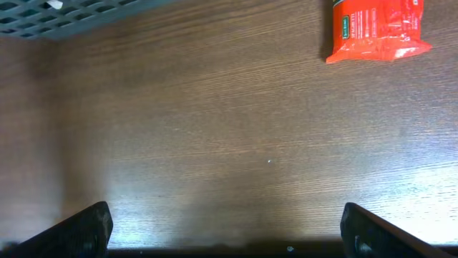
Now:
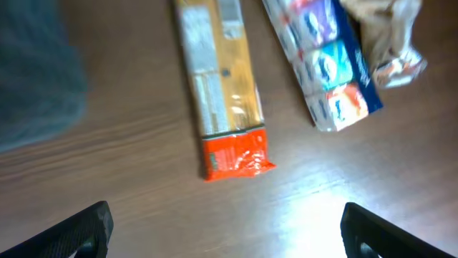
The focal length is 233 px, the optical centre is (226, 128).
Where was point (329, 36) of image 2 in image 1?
out of view
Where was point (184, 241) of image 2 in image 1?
[289, 128]
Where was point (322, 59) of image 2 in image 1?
out of view
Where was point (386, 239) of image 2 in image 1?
on the gripper
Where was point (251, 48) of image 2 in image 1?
out of view
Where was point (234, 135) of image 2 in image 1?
out of view
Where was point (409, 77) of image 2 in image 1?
out of view
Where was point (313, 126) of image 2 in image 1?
out of view
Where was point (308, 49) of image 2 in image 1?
out of view
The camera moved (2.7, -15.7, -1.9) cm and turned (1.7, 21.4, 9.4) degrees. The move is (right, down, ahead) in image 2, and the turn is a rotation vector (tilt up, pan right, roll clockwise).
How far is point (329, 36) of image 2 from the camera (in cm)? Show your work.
Match in image 1: out of view, so can't triangulate
Estimated depth ≈ 28.1 cm
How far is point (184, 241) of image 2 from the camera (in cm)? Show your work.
Match in image 1: (289, 128)
Lens distortion: small
Corrected for the turn = (289, 128) rotated by (-1.7, -21.4, -9.4) degrees = (201, 132)
Shift in y = 132 − 241 = -109 px
Pixels from centre = 132 − 128 = 4 px
Depth = (focal length × move down − pixels from centre × move ahead) ÷ shift = (233 × (-15.7) − 4 × (-1.9)) ÷ (-109) = (-3658.1 − (-7.6)) ÷ (-109) = -3650.5 ÷ (-109) = 33.5 cm
